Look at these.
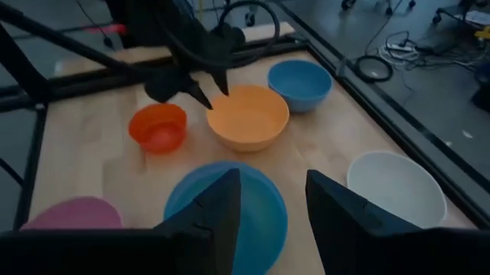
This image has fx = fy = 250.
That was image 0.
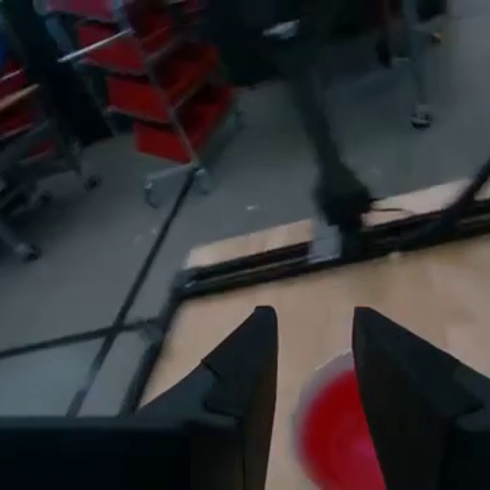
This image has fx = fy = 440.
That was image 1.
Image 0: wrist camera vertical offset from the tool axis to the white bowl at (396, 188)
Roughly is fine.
Approximately 0.19 m down.
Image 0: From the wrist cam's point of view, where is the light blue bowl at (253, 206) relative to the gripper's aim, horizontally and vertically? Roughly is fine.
Adjust 0.00 m to the left and 0.17 m down.
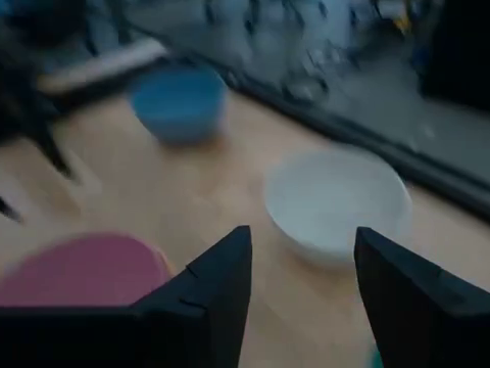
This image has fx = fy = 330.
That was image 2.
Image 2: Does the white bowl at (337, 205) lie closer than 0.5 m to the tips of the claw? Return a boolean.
True
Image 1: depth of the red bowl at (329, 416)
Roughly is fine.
Roughly 0.42 m.
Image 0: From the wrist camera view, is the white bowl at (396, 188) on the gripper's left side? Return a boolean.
False
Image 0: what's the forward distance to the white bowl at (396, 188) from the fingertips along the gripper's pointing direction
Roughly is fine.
0.29 m along the approach axis.
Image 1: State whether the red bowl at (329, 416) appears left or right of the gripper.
Easy: right.
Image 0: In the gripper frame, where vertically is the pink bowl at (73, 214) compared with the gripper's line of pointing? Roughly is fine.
Offset is 0.19 m down.
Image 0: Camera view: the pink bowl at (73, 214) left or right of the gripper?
Left, judging by the image.
